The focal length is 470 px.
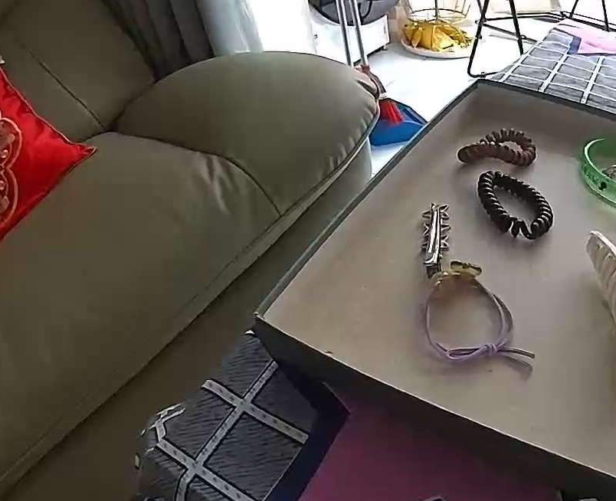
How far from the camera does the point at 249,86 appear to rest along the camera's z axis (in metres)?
0.65

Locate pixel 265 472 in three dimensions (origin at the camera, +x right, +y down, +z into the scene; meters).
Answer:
(-0.021, 0.098, 0.195)

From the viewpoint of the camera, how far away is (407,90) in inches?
66.97

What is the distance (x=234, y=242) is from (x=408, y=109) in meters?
1.17

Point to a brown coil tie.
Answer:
(499, 148)

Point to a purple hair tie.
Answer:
(465, 324)

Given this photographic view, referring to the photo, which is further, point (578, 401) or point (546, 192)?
point (546, 192)

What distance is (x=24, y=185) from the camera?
679 millimetres

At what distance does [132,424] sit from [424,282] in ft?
1.42

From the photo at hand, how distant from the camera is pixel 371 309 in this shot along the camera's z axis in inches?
9.65

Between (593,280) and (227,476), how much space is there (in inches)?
8.71

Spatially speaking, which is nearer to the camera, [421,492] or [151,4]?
[421,492]

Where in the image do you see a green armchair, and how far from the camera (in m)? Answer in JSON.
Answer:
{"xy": [51, 240], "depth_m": 0.566}

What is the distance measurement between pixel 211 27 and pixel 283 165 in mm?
511

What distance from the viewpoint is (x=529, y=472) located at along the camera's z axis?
0.16 m

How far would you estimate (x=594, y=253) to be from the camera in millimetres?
228

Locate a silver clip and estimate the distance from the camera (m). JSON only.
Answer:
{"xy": [434, 236], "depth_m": 0.270}

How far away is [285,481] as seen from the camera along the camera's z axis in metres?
0.19

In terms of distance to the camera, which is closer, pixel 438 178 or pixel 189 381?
pixel 438 178

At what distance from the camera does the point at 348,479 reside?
0.607 ft

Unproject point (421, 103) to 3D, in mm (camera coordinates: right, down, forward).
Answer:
(383, -543, 1614)

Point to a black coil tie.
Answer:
(515, 205)
